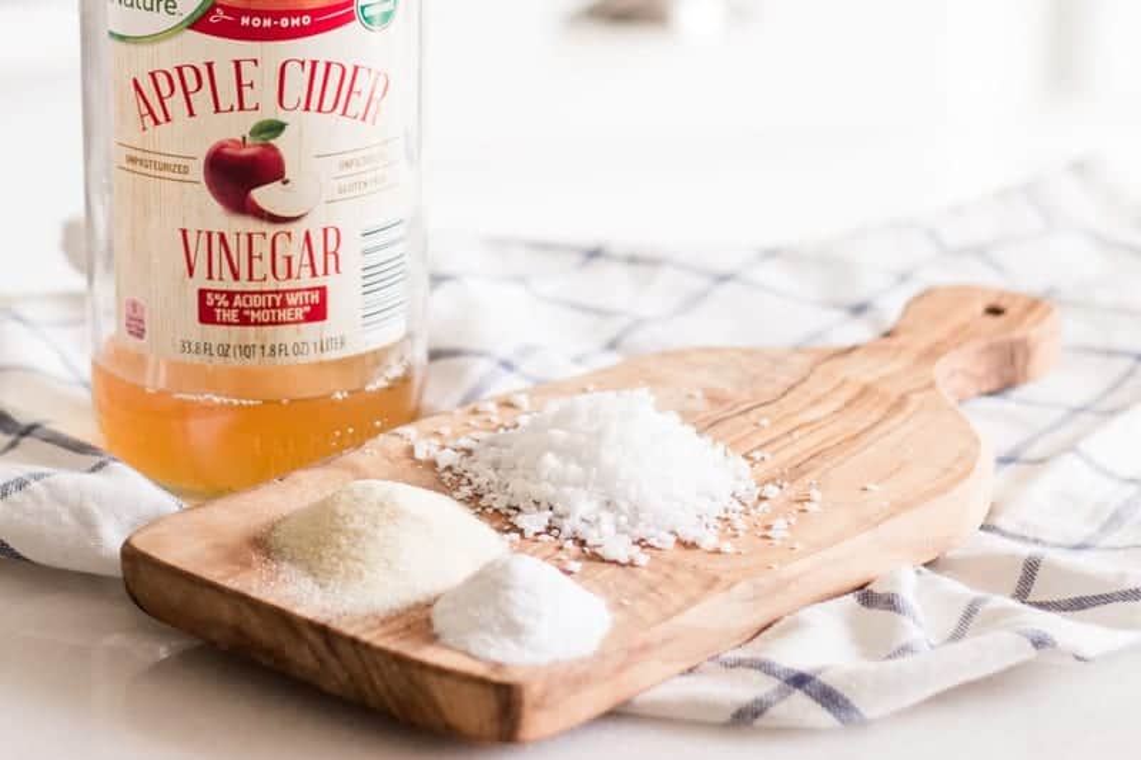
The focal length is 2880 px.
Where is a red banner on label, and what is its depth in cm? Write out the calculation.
Pixel: (263, 307)
Endpoints: (198, 308), (328, 305)
Size in pixels = sqrt((328 - 198)^2 + (308 - 305)^2) = 130 px
Physical size: about 3.6 cm
Distance from the camera = focal length * physical size / size in pixels = 2880 * 3.6 / 130 = 79.8 cm
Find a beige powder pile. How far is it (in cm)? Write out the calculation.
Pixel: (378, 549)
Endpoints: (275, 558), (498, 538)
Size in pixels = sqrt((498 - 275)^2 + (558 - 538)^2) = 224 px
Physical size: about 5.5 cm
Distance from the camera = focal length * physical size / size in pixels = 2880 * 5.5 / 224 = 70.7 cm
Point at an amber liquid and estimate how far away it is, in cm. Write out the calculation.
Pixel: (243, 414)
Endpoints: (100, 422), (417, 405)
Size in pixels = sqrt((417 - 100)^2 + (422 - 405)^2) = 317 px
Physical size: about 8.9 cm
Distance from the camera = focal length * physical size / size in pixels = 2880 * 8.9 / 317 = 80.9 cm
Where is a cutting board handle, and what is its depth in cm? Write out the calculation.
Pixel: (977, 338)
Endpoints: (873, 344), (1060, 342)
Size in pixels = sqrt((1060 - 873)^2 + (344 - 342)^2) = 187 px
Physical size: about 5.9 cm
Distance from the camera = focal length * physical size / size in pixels = 2880 * 5.9 / 187 = 90.9 cm
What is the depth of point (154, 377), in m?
0.806
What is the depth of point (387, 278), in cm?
80.7
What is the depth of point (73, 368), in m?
0.915
